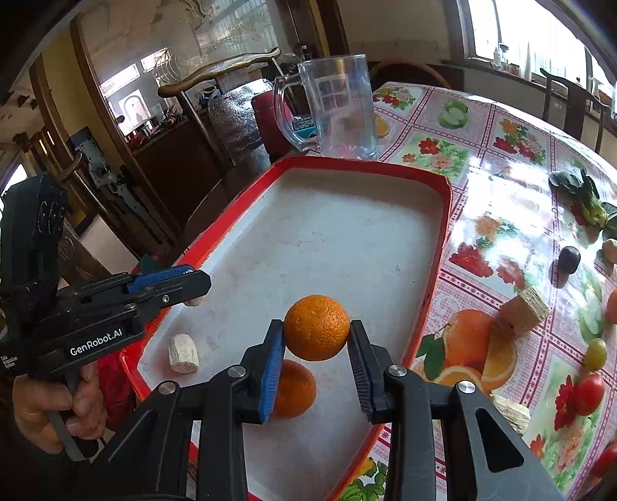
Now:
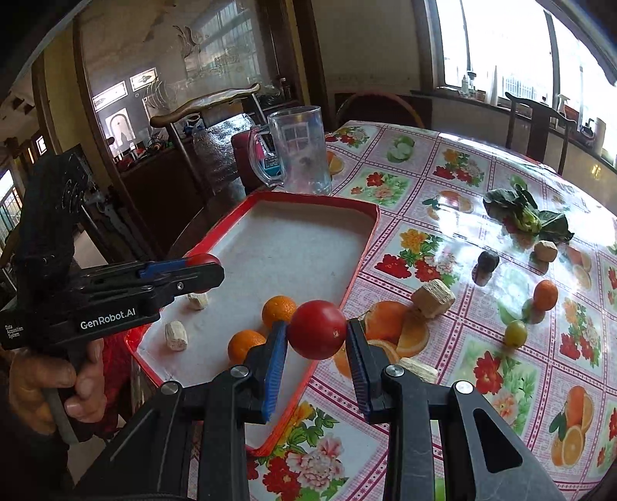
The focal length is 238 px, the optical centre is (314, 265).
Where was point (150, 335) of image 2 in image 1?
[152, 348]
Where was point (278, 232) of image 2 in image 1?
[317, 207]
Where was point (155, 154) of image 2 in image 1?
[169, 129]
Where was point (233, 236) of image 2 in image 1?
[256, 213]
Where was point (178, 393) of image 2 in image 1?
on the gripper
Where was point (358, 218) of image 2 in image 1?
[421, 192]
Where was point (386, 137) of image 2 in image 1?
[435, 100]
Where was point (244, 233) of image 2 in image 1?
[272, 209]
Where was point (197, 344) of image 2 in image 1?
[213, 364]
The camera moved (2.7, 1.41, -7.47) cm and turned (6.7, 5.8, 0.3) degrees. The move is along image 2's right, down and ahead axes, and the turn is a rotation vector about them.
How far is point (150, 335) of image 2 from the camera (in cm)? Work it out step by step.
In image 1: (152, 348)
Lens distortion: too large to triangulate
Depth ≈ 22.4 cm
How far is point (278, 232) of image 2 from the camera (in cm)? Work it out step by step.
In image 1: (317, 207)
Lens distortion: small
With the camera's turn undone = (317, 207) rotated by (-6.7, -5.8, -0.3) degrees = (293, 236)
Disparity in x = 293 − 278 = 15 px
Pixels from centre = 293 − 314 = -21 px
Depth = (focal length × move right − pixels from centre × move ahead) / disparity = (238 × 2.7 − (-21) × (-7.47)) / 15 = (642.6 − 156.87) / 15 = 485.73 / 15 = 32.4 cm
